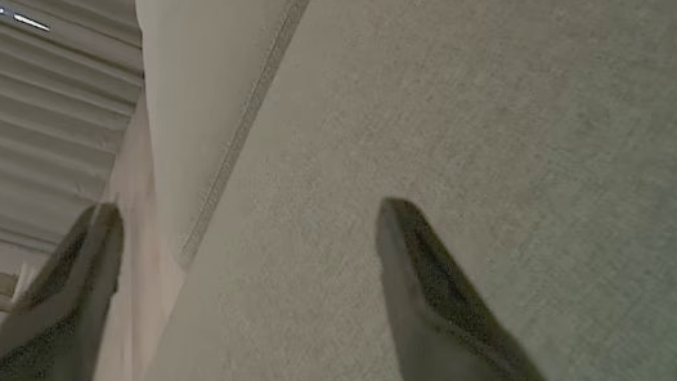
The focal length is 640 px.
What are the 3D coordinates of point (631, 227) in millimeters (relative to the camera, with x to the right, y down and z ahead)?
(67, 8, 159)

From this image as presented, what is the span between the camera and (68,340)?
76 mm

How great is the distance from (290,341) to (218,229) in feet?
0.564

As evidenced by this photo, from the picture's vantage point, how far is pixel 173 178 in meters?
0.715

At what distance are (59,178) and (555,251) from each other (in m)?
4.087

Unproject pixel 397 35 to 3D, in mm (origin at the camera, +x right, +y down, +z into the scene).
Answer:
(24, -66, 273)

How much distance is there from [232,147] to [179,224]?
119 mm

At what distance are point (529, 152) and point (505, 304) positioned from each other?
0.143ft

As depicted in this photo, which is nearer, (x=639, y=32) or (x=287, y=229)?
(x=639, y=32)

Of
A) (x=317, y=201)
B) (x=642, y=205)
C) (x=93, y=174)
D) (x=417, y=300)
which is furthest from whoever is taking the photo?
(x=93, y=174)

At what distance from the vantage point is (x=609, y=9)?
0.597ft

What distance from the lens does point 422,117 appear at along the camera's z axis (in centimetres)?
23.8

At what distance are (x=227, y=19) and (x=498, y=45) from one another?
1.612 ft

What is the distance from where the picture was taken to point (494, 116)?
0.677 feet

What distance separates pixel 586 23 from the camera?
186mm

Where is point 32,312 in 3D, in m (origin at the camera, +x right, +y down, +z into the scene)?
(-0.039, 0.016, 0.077)

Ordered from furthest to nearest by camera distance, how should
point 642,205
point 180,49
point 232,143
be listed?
point 180,49, point 232,143, point 642,205

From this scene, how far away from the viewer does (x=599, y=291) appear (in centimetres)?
16.2

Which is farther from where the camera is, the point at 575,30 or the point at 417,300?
the point at 575,30

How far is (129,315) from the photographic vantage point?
227.9 centimetres

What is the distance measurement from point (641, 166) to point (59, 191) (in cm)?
414.3

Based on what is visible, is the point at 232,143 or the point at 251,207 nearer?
the point at 251,207

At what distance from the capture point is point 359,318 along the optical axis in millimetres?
233
